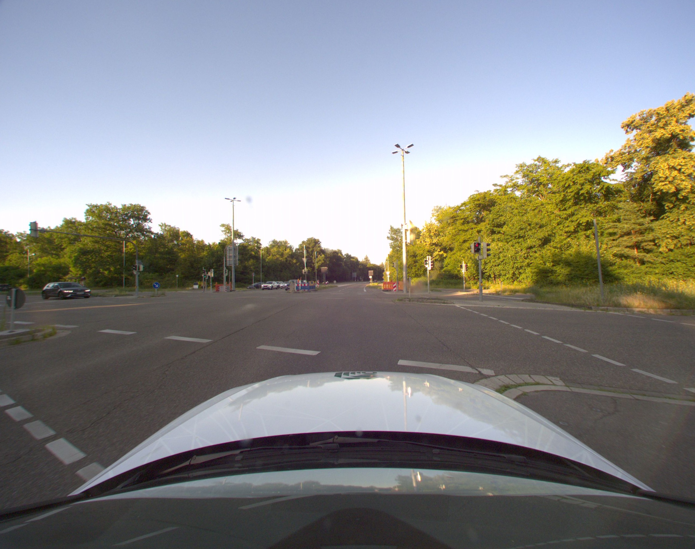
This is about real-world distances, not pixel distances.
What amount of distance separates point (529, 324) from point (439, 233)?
5274 centimetres

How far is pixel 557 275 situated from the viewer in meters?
29.0

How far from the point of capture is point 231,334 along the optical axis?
7070 mm

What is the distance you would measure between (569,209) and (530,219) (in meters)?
8.39

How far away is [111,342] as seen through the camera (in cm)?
648

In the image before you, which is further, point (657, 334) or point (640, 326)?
point (640, 326)

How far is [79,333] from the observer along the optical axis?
301 inches

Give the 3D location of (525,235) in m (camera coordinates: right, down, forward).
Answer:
(21.66, -4.59, 32.51)

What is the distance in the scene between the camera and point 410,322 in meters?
8.17

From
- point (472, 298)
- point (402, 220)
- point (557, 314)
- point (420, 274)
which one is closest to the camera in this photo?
point (557, 314)

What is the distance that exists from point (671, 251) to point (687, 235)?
6.70 feet

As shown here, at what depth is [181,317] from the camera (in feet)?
34.5

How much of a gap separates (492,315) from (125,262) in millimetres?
71597

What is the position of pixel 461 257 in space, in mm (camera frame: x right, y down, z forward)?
(16561, -2311, 39299)

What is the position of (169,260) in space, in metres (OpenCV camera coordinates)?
(-44.70, -2.97, 63.65)

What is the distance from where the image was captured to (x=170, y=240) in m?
76.7

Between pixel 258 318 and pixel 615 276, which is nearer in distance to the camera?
pixel 258 318

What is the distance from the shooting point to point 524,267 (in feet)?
103

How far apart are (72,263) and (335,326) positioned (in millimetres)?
83389

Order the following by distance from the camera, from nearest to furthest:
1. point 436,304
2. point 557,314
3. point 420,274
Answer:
point 557,314, point 436,304, point 420,274

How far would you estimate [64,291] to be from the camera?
2355 centimetres

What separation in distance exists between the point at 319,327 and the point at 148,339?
4362 millimetres
